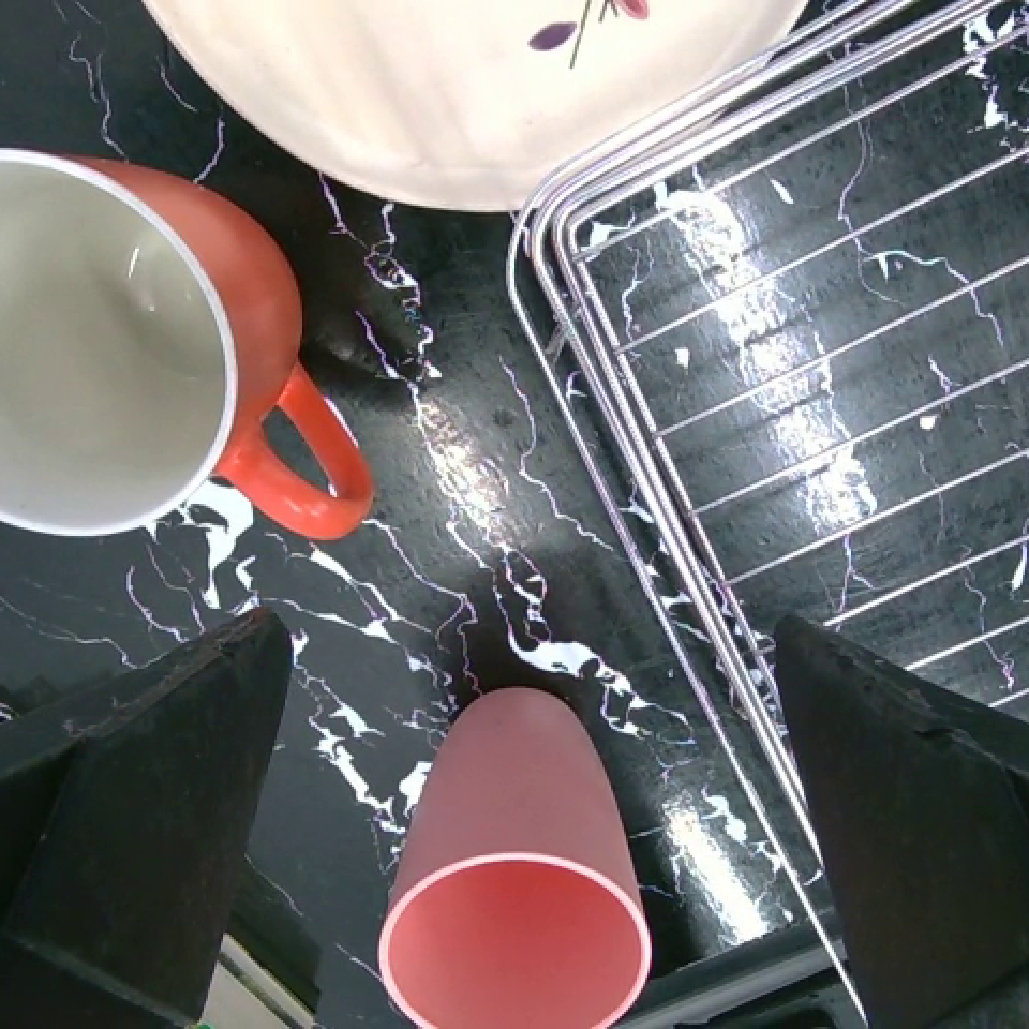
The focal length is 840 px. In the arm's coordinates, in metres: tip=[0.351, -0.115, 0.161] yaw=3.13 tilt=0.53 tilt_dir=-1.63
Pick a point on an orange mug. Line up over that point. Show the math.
Orange mug: at (61, 333)
Where the gripper would land: (527, 434)
Error right in the image ≈ -0.133 m
Error up in the image ≈ 0.038 m
Image right, in the arm's axes = (cos(yaw), sin(yaw)) = (cos(3.13), sin(3.13)) = (-1.000, 0.012)
Image up, in the arm's axes = (-sin(yaw), cos(yaw)) = (-0.012, -1.000)
Move = error right × image right + error up × image up = -0.133 × (-1.000, 0.012) + 0.038 × (-0.012, -1.000) = (0.133, -0.040) m
Target = tip + move = (0.351, -0.115) + (0.133, -0.040) = (0.484, -0.155) m
Distance to move = √(0.133² + (-0.040)²) = 0.139 m
Lined up already (within 0.02 m)? 0.139 ≥ 0.02, so no
